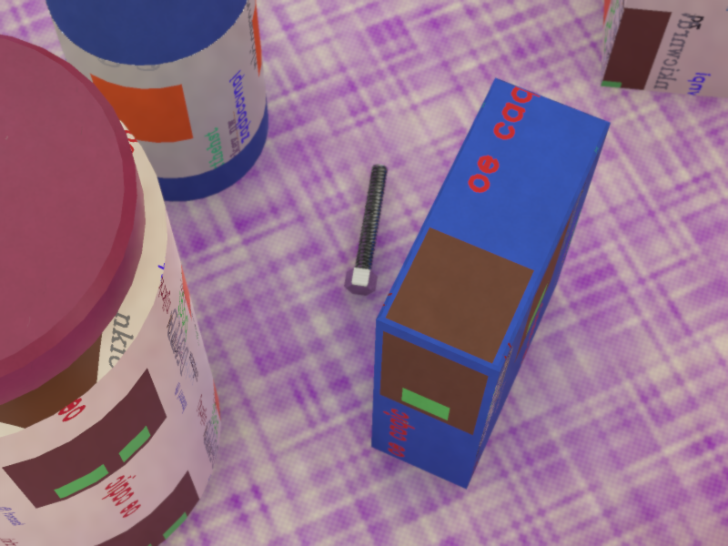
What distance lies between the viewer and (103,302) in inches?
9.52

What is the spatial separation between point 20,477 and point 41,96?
0.075m

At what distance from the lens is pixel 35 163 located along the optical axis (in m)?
0.248

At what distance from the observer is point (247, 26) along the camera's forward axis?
0.352 metres

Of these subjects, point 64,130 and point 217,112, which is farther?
point 217,112

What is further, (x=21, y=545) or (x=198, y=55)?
(x=198, y=55)

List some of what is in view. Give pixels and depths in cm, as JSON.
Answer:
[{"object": "bolt", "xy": [368, 238], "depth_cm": 39.3}]

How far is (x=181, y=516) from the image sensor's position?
13.96 inches

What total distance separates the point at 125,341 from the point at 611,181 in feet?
0.648

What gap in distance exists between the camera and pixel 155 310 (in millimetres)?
261

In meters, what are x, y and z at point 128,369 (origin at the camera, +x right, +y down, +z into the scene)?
(-0.045, 0.018, 0.261)

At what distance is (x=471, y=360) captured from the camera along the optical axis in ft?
0.939

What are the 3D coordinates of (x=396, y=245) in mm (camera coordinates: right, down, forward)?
(9, -8, 399)

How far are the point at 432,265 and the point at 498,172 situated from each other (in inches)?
1.06

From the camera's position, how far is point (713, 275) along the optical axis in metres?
0.396

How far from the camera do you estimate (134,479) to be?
305 millimetres

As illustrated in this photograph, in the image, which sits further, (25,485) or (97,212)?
(25,485)

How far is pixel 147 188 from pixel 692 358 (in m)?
0.184
